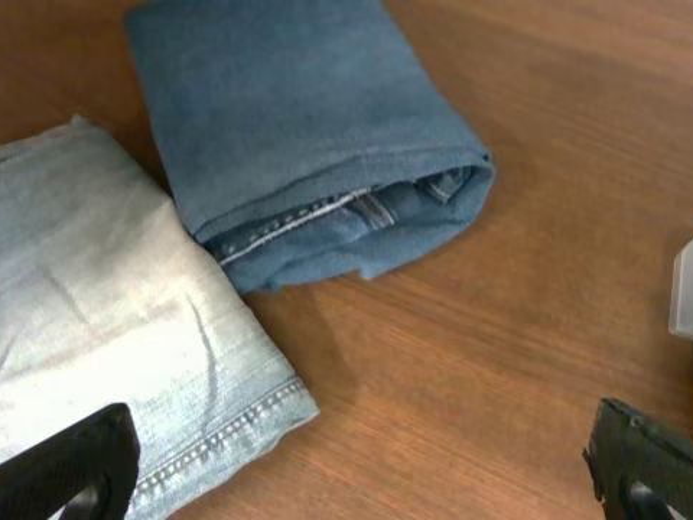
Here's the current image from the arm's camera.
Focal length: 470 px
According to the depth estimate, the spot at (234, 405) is 9.8 inches from the camera.
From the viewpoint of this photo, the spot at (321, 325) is 11.9 inches away.
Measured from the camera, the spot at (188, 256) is 10.9 inches away.
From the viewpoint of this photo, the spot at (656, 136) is 13.6 inches away.
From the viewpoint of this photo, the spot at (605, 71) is 14.6 inches away.
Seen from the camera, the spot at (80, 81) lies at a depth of 15.4 inches.
